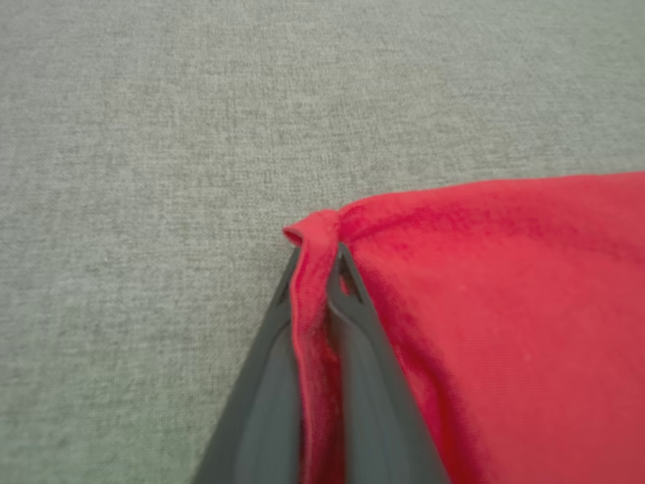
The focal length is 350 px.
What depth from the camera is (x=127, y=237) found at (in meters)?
0.092

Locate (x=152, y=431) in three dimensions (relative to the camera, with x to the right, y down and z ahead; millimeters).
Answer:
(-37, 42, 74)

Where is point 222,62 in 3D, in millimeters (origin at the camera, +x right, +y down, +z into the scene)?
(-37, -68, 125)

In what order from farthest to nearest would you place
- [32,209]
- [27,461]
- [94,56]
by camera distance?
[94,56]
[32,209]
[27,461]

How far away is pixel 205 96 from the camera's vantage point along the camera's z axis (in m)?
0.116

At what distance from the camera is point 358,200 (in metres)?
0.101

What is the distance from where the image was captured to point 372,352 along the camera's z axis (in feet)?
0.224

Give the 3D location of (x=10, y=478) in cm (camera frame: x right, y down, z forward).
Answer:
(-6.6, 5.1, 6.8)

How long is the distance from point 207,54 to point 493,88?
111 millimetres

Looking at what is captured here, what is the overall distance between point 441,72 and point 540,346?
0.105 m

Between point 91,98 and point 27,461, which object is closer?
point 27,461

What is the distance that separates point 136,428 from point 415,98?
0.428 ft

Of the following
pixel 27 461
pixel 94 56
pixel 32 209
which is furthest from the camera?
pixel 94 56

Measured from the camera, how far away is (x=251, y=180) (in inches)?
4.07

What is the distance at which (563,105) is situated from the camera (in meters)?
0.133

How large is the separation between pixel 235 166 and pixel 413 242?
0.190 feet

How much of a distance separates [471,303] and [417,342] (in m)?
0.018

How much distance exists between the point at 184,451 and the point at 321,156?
87 mm

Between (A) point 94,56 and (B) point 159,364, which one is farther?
(A) point 94,56

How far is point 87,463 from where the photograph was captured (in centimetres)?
7.1

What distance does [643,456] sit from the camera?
0.077m

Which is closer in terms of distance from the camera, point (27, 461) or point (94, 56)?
point (27, 461)

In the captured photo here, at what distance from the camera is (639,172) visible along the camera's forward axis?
0.118 meters
